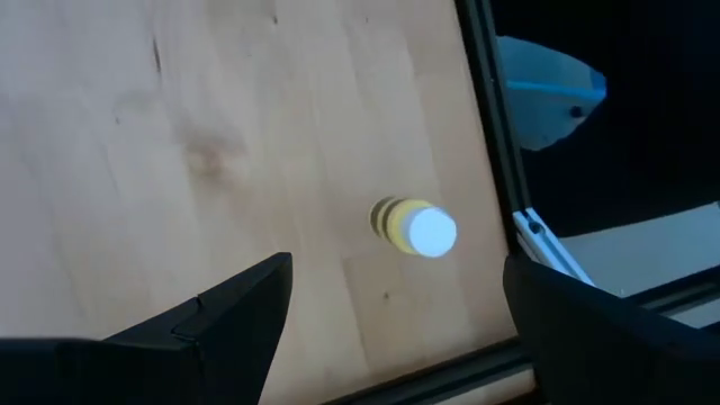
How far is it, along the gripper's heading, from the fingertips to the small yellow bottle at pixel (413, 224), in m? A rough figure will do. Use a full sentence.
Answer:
Moving straight along its axis, the tool tip reaches the level of the small yellow bottle at pixel (413, 224) after 0.08 meters.
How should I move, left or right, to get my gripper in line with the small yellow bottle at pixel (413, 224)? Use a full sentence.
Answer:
To line up with the small yellow bottle at pixel (413, 224), the gripper must shift right.
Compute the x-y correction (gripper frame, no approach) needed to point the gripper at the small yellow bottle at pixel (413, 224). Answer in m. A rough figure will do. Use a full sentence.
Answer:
Aligning the claw with the small yellow bottle at pixel (413, 224) in the gripper frame takes 0.02 meters right and 0.02 meters down.
